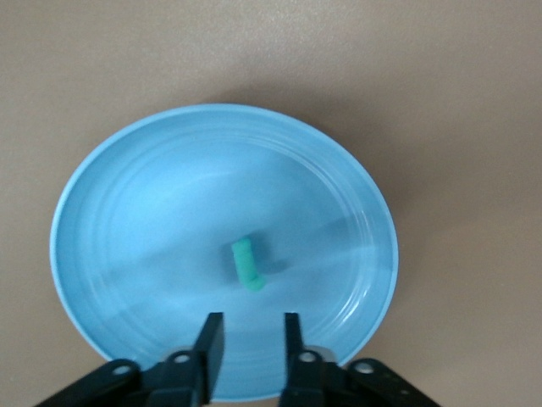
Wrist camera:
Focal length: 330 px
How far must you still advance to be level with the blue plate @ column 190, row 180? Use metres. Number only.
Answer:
0.030
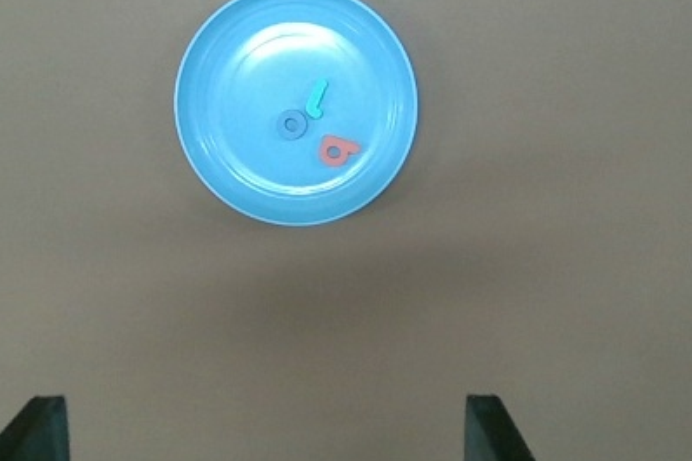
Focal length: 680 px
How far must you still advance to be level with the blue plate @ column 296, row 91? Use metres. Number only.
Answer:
0.407
